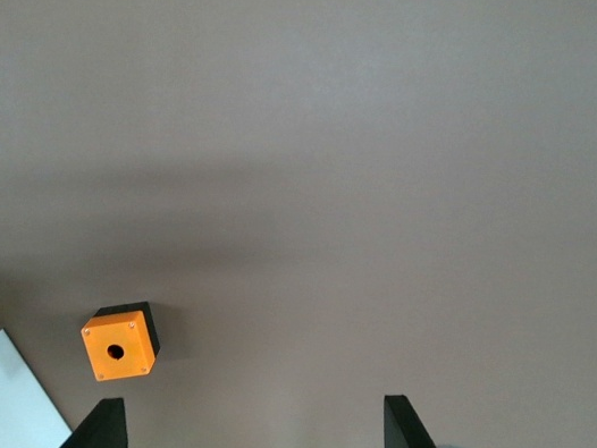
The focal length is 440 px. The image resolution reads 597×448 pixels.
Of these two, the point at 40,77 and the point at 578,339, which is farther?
the point at 578,339

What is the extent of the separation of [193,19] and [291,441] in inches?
24.09

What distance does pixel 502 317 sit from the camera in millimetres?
637

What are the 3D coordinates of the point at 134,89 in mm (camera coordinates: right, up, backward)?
(-200, 164, -534)

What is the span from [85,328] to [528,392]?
650 mm

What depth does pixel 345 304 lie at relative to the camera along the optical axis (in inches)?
24.37

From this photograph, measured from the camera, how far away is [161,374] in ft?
2.08

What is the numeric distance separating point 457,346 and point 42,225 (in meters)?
0.61

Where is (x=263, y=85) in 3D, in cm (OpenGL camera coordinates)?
(-4.3, 16.8, -54.1)

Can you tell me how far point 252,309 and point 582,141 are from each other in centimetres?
48.9

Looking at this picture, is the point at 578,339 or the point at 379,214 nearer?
the point at 379,214

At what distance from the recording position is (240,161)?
1.846 ft

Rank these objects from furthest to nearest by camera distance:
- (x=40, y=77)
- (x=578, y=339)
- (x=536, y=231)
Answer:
(x=578, y=339)
(x=536, y=231)
(x=40, y=77)

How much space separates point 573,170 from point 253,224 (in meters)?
0.43

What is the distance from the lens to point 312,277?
0.61 m

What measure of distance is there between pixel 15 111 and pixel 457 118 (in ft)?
1.81

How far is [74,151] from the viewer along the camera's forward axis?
0.55m

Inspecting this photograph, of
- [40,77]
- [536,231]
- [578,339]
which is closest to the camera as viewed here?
[40,77]

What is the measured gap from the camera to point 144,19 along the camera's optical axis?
516mm

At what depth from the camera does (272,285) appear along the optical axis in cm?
60.6

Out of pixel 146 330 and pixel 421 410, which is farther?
pixel 421 410

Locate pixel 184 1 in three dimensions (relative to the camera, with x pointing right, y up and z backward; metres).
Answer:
(-0.133, 0.258, -0.514)

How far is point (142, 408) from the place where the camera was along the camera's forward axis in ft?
2.12
